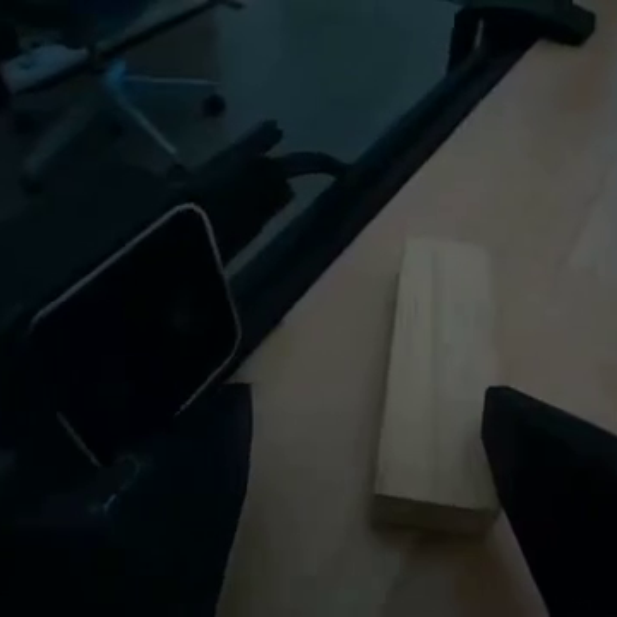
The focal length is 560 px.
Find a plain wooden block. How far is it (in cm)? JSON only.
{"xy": [434, 381], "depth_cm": 12.0}
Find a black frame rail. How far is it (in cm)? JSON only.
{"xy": [359, 172], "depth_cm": 19.1}
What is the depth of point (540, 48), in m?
0.25
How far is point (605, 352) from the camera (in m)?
0.14
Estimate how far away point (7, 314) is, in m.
0.08
